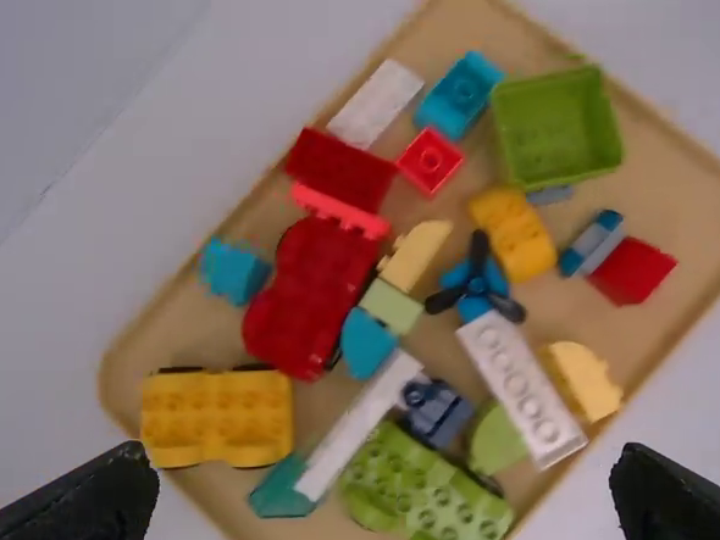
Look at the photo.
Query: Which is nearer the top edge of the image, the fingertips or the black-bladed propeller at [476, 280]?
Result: the black-bladed propeller at [476, 280]
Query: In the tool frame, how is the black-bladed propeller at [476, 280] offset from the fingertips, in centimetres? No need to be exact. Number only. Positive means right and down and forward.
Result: [6, 5, 19]
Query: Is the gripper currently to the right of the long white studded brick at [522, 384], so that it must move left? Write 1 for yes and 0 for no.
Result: 0
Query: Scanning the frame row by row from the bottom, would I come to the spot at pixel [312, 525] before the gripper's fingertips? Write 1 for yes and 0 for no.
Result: 1
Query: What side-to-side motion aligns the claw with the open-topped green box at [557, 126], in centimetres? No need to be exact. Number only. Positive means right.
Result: 10
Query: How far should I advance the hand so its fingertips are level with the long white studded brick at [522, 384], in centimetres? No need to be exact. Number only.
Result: 16
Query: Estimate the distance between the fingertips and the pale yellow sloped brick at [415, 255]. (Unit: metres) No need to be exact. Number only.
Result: 0.20
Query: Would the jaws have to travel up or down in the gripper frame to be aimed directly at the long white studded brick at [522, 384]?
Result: down
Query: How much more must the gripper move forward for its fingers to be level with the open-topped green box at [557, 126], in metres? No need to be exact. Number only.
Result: 0.22
